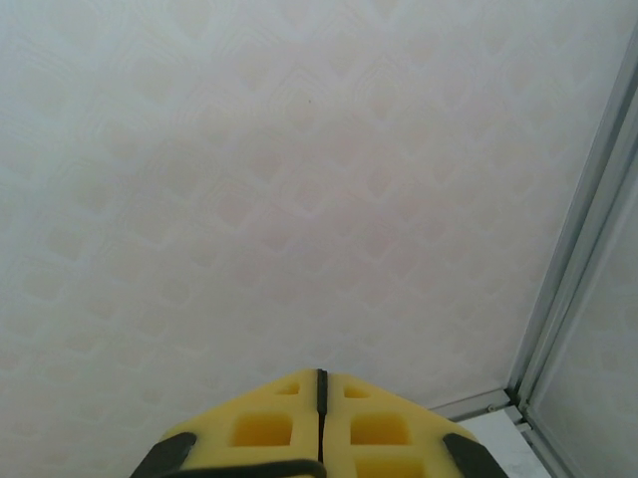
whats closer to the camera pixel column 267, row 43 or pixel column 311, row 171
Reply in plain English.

Of pixel column 267, row 43 and pixel column 311, row 171, the shallower in depth is pixel column 267, row 43.

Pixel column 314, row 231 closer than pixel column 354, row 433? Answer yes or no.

no

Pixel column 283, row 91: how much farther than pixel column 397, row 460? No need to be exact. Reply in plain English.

Relative to the camera, pixel column 283, row 91 is deeper than pixel column 397, row 460 by 0.22 m.

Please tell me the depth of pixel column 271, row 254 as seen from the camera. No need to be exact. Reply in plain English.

The picture puts pixel column 271, row 254 at a depth of 0.36 m.

